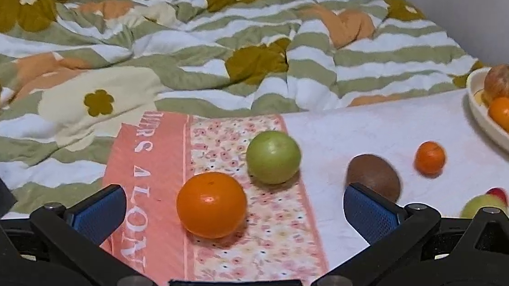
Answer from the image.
In this picture, how far from the camera is the mandarin at column 211, row 200 (meters)? Reply in plain English.

About 0.263 m from the camera.

In this picture, how far from the camera is the striped green quilt at column 42, row 79 (meters)? Reply in plain English.

About 0.737 m from the camera.

Am I right that the mandarin at column 211, row 200 is wider than 0.09 m?

No

